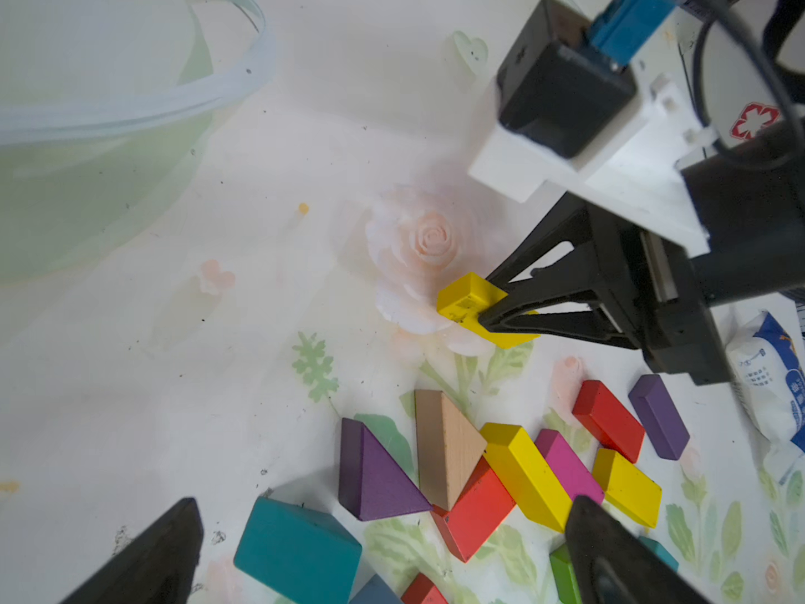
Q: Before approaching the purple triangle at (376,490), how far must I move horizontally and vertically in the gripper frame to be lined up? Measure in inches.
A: 0.2 left, 2.5 down
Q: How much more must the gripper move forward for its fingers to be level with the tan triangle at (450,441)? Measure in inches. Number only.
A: 3.4
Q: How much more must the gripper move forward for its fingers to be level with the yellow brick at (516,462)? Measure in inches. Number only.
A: 3.3
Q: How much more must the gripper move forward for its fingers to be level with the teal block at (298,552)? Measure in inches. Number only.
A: 1.5
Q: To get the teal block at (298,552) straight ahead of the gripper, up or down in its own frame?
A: down
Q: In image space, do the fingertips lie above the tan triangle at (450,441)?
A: no
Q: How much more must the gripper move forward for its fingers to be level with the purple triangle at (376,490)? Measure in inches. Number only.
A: 2.4
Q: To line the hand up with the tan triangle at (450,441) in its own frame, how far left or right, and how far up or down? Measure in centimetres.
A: 3.3 right, 6.1 down
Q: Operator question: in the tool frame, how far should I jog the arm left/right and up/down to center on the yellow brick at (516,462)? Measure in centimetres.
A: 7.0 right, 7.3 down
